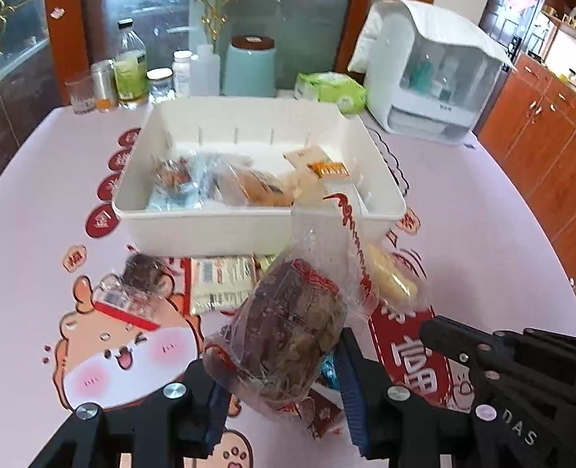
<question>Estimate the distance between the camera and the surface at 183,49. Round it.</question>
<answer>22 inches</answer>
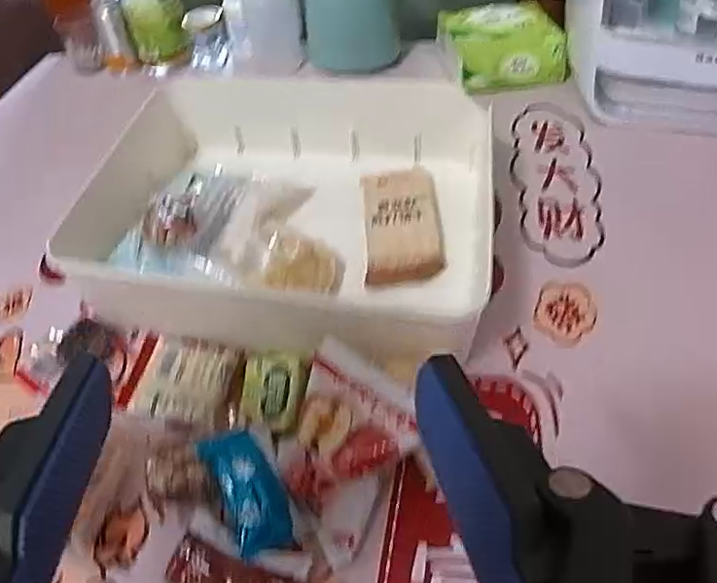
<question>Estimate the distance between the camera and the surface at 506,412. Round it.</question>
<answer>16 inches</answer>
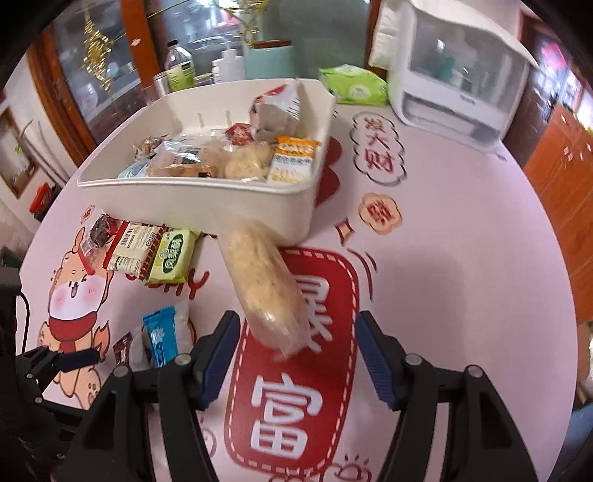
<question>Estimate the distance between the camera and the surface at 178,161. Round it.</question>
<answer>8 inches</answer>
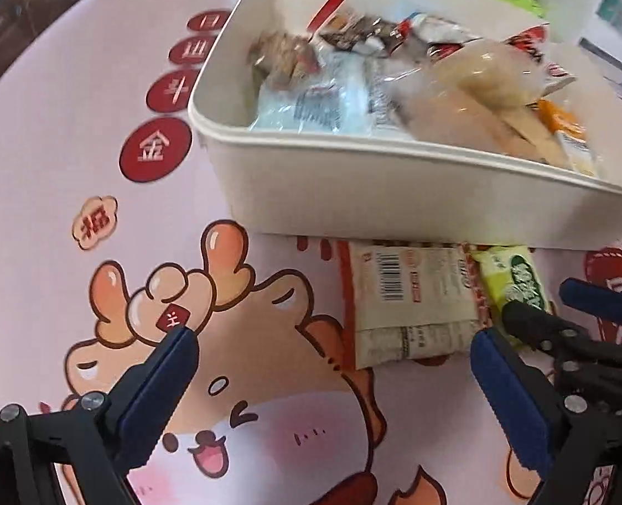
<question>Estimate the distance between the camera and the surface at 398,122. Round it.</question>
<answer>7 inches</answer>
